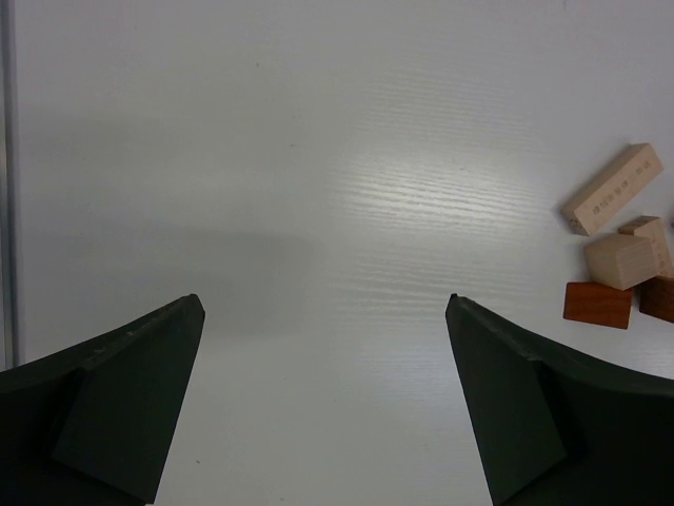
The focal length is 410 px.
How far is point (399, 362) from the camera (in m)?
0.302
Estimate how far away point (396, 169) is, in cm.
27.8
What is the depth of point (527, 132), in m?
0.288
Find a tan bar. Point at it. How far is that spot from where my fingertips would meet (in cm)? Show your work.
Where the fingertips would meet: at (322, 305), depth ≈ 14.9 cm
Tan bar: at (612, 189), depth ≈ 29.3 cm
Ahead = object depth − fingertip depth = 29.3 − 14.9 = 14.4 cm
Right of the fingertips ≈ 20.1 cm
Down from the fingertips ≈ -6.5 cm
Straight-line distance = √(ahead² + right² + down²) = √(14.4² + 20.1² + (-6.5)²) = 25.6 cm
